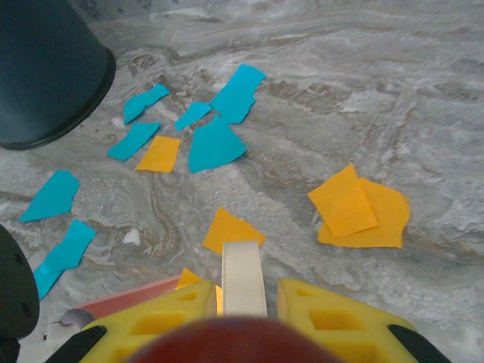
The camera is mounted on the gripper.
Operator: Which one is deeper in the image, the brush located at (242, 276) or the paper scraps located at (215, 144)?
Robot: paper scraps
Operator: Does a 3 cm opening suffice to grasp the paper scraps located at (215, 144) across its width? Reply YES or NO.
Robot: NO
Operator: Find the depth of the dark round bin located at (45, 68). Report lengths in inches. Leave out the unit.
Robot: 14.7
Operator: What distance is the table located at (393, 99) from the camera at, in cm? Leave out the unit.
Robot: 31.2
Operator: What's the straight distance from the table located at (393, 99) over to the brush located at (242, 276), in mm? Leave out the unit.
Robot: 261
